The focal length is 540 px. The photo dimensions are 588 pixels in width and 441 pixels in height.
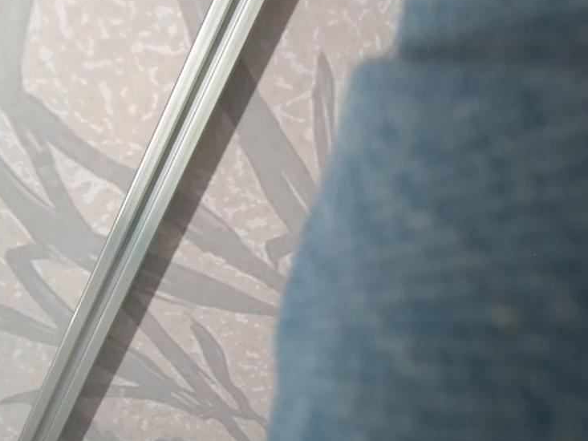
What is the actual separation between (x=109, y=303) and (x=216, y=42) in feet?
0.70

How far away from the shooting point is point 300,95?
0.42 m

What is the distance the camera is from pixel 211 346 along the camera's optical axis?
538 mm

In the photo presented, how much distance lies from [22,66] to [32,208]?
0.11 metres

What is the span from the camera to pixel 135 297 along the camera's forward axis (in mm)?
508

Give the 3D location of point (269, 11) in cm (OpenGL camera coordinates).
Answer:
(-1.5, 14.3, -39.3)

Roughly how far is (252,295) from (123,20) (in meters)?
0.24

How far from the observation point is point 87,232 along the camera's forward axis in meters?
0.47

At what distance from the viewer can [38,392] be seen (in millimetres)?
551

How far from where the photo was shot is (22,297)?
1.645 feet

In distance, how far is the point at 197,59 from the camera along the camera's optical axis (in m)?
0.36

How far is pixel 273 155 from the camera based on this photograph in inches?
17.63

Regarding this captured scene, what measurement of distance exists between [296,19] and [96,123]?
166 mm

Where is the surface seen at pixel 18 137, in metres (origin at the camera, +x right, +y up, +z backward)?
(-0.197, 0.059, -0.435)

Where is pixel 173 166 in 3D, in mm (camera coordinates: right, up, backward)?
(-82, 37, -404)

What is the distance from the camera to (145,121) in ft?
1.41
